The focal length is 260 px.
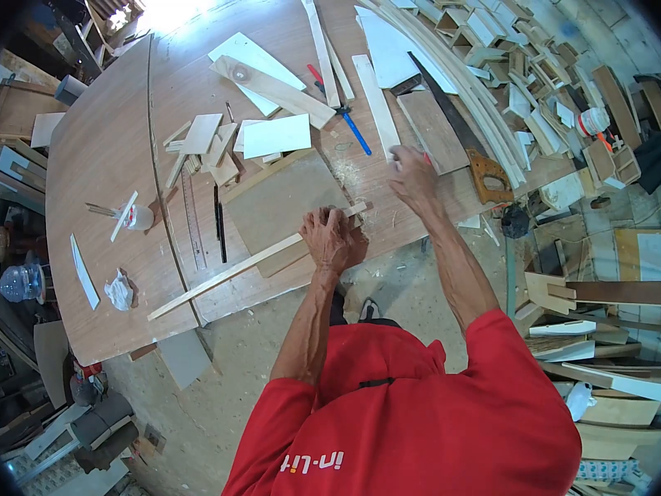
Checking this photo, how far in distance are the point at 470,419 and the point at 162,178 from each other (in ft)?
2.611

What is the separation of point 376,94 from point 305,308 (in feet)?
1.696

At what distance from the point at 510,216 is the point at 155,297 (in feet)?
5.664

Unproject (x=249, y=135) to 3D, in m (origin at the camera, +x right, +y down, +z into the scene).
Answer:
(-0.190, -0.263, 0.532)

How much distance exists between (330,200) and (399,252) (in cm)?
86.1

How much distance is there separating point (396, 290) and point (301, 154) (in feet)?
3.237

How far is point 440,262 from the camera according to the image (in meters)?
0.386

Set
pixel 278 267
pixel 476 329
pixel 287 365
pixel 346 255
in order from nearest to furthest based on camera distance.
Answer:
pixel 476 329 < pixel 287 365 < pixel 346 255 < pixel 278 267

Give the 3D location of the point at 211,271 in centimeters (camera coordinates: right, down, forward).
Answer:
(-27.6, 5.2, 54.5)

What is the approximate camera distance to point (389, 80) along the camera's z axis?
51.6 centimetres

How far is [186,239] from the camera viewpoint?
0.552 meters

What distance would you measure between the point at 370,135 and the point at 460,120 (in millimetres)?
239

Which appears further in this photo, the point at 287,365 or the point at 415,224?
the point at 415,224

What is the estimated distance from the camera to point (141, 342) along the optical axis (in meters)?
0.549

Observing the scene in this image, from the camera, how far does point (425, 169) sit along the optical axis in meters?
0.405

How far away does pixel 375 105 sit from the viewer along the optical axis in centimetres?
53.6

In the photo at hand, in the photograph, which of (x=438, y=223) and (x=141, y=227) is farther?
(x=141, y=227)

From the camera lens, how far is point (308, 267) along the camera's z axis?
0.543 metres

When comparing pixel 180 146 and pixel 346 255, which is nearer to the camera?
pixel 346 255

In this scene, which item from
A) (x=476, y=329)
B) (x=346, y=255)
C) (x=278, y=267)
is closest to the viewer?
(x=476, y=329)

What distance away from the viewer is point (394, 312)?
130.3 cm

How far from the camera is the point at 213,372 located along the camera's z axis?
129.8 centimetres

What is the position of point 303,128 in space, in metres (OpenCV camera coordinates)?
(-0.061, -0.262, 0.513)
